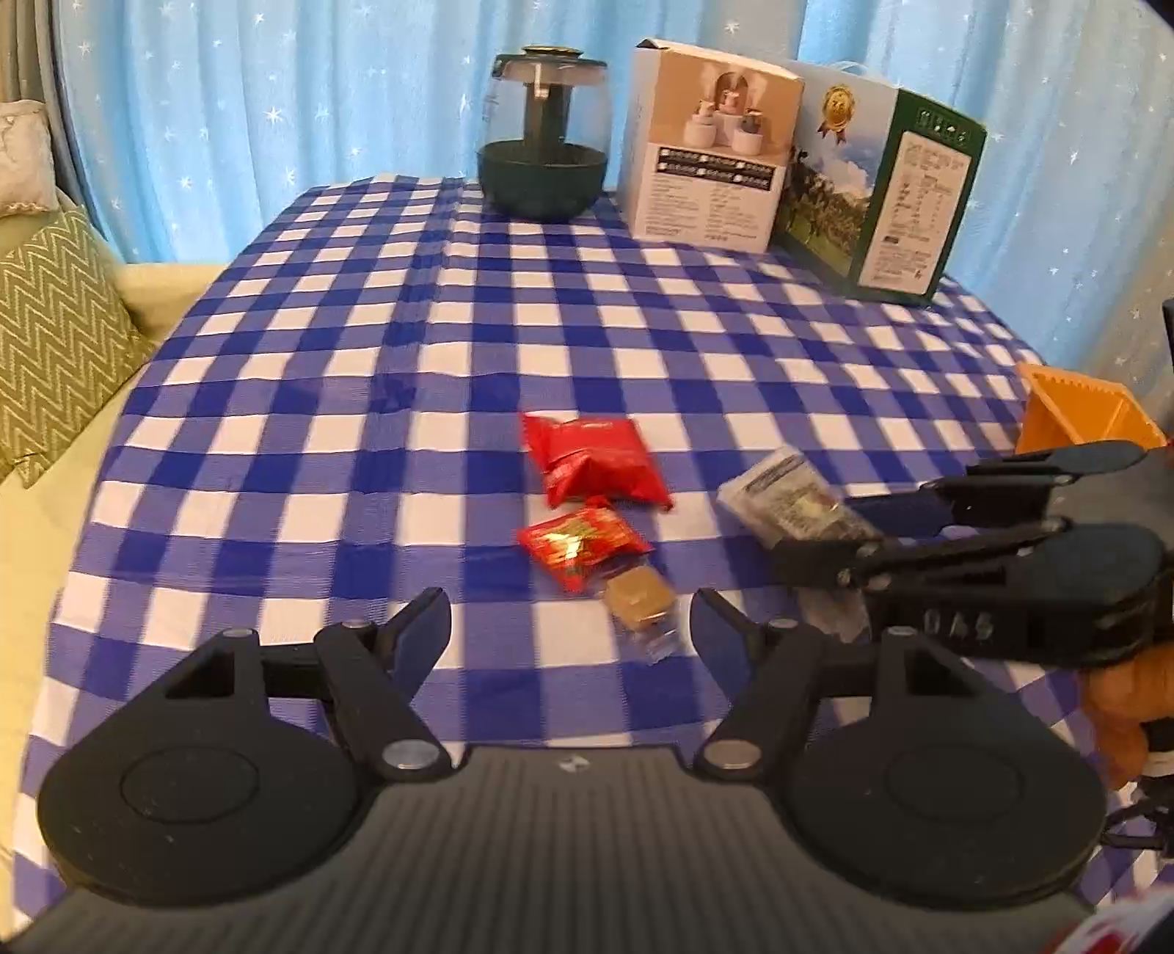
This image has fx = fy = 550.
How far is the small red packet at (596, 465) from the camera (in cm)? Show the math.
Physical span ≈ 3.4 cm
Opposite edges: (596, 494), (597, 417)
Span in pixels = √((597 − 596)² + (494 − 417)²) = 77 px
Depth = focal length × physical span ÷ span in pixels = 550 × 3.4 ÷ 77 = 24.3 cm
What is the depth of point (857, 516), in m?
0.205
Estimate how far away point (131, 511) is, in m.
0.202
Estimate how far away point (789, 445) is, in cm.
28.7
